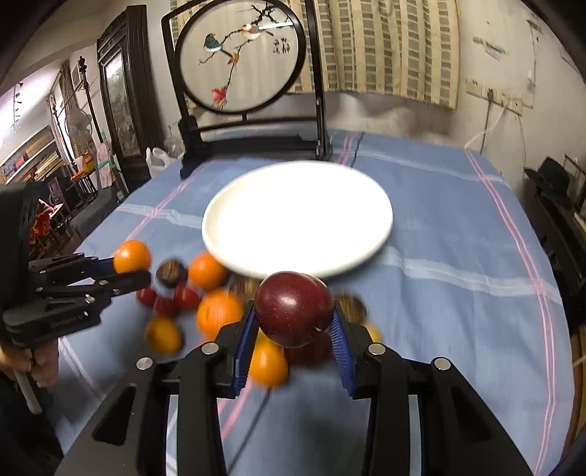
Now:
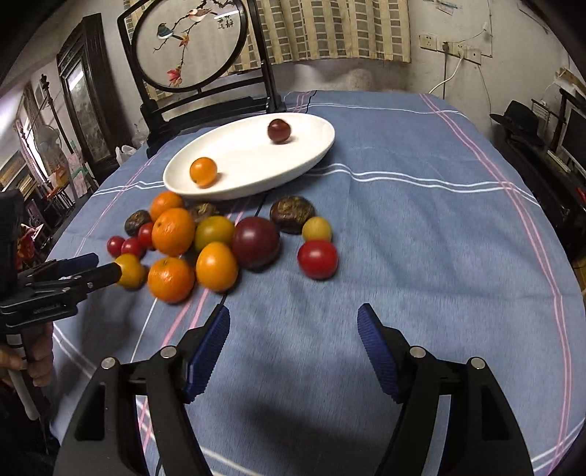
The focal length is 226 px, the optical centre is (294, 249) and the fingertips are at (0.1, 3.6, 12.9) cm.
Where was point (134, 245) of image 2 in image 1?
[169, 307]
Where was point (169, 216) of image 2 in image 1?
[217, 305]
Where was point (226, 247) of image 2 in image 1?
[277, 346]
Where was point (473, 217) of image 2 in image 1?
[503, 323]
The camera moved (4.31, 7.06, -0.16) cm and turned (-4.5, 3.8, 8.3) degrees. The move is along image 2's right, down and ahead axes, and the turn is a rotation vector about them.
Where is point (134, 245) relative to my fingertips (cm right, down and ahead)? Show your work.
Same point in image 1: (169, 307)
Lens distortion: too large to triangulate
Depth ≈ 21.5 cm
Right of the camera ≈ -18.5 cm
Down from the camera ≈ -0.4 cm
From the fingertips = (right, down, depth) - fingertips = (-18.5, -0.4, 21.5) - (0.1, 3.6, 12.9) = (-18.6, -4.0, 8.6) cm
Would closing now pinch that exact spot? no
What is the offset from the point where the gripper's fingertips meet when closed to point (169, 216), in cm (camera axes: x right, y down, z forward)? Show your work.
Same point in image 1: (217, 305)
Lens distortion: too large to triangulate
Depth ≈ 17.3 cm
Right of the camera ≈ -10.9 cm
Down from the camera ≈ -2.8 cm
From the fingertips = (right, down, depth) - fingertips = (-10.9, -2.8, 17.3) - (0.1, 3.6, 12.9) = (-11.0, -6.4, 4.4) cm
Would closing now pinch that exact spot? no
